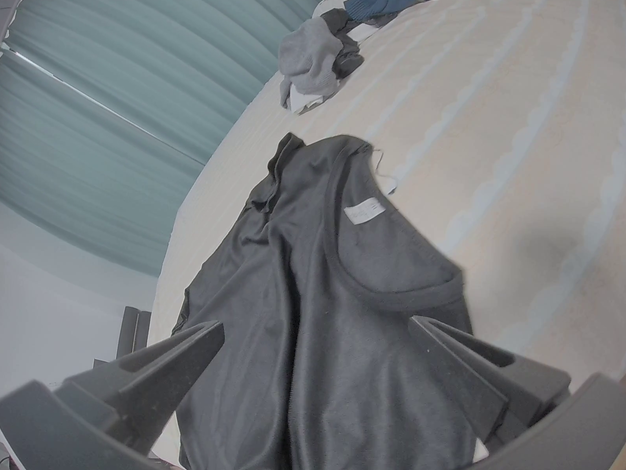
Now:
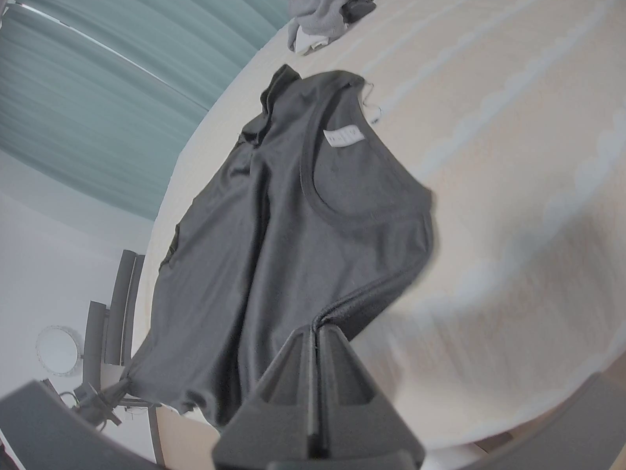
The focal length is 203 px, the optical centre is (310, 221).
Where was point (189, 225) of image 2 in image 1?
[200, 292]
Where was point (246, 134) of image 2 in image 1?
[254, 202]
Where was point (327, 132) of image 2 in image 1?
[347, 208]
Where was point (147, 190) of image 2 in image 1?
[146, 245]
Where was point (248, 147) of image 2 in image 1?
[257, 214]
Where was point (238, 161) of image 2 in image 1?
[248, 228]
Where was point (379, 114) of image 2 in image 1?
[395, 185]
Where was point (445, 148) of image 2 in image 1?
[467, 220]
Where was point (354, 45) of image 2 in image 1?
[351, 105]
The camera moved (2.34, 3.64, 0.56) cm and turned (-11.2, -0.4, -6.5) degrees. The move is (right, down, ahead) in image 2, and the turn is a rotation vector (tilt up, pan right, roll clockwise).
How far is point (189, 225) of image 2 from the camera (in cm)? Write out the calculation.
Same point in image 1: (200, 292)
Lens distortion: too large to triangulate
Depth: about 39.3 cm
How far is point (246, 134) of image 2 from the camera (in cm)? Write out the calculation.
Same point in image 1: (254, 202)
Lens distortion: too large to triangulate
Depth: about 28.2 cm
